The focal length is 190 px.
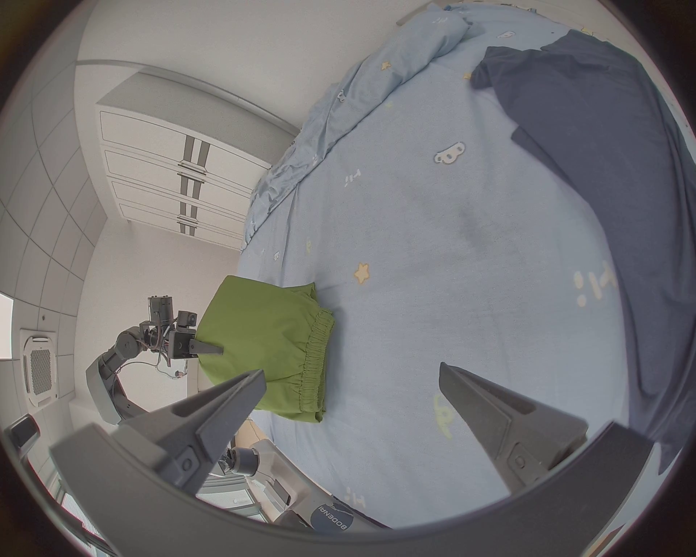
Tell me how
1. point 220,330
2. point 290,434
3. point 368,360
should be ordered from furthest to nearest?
point 290,434
point 220,330
point 368,360

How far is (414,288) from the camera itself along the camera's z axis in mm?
237

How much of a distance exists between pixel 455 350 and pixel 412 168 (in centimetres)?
28.2

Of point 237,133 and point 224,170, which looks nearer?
point 237,133

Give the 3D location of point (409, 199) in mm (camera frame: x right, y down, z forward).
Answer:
(97, -125, 273)

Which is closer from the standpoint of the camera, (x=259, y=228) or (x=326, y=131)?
(x=326, y=131)

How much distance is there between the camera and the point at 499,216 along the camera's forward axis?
170 mm

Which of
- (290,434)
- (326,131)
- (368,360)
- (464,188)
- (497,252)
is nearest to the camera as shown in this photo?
(497,252)

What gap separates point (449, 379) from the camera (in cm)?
7.7

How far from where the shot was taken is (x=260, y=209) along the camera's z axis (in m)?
0.91

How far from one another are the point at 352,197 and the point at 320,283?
19.8 cm

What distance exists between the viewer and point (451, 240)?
21.1 centimetres

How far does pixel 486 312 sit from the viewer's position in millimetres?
166

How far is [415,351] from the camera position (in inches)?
8.48

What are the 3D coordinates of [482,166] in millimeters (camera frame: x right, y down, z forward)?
(177, -148, 190)

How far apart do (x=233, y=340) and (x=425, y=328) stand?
310 millimetres

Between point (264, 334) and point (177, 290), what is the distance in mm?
2873

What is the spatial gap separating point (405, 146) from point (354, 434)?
50.7 centimetres

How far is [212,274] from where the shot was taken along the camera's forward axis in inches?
91.52

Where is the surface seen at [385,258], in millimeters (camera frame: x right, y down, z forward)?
(59, -32, 285)

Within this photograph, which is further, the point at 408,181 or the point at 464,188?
the point at 408,181

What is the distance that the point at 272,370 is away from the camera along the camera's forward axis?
283 mm

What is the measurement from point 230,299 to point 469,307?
1.262ft
